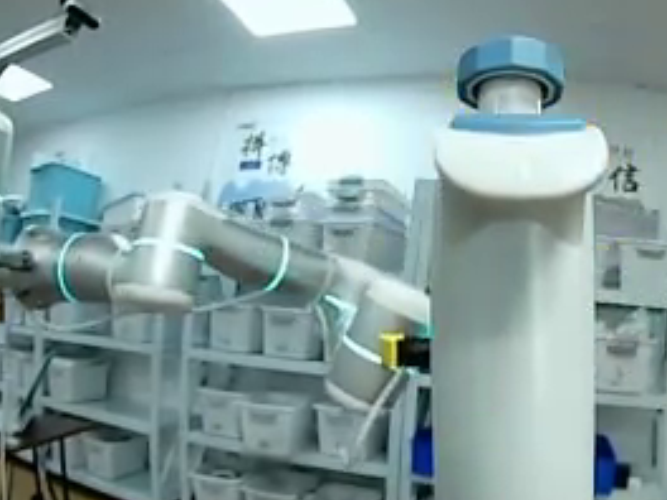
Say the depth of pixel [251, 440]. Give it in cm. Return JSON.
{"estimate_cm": 232.3}
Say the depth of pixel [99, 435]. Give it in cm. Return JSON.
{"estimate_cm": 302.3}
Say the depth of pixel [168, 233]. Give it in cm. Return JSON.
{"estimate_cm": 81.4}
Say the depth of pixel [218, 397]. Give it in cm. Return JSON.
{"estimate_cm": 253.7}
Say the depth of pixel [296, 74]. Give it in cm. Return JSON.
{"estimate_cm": 326.8}
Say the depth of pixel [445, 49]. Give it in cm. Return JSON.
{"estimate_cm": 269.7}
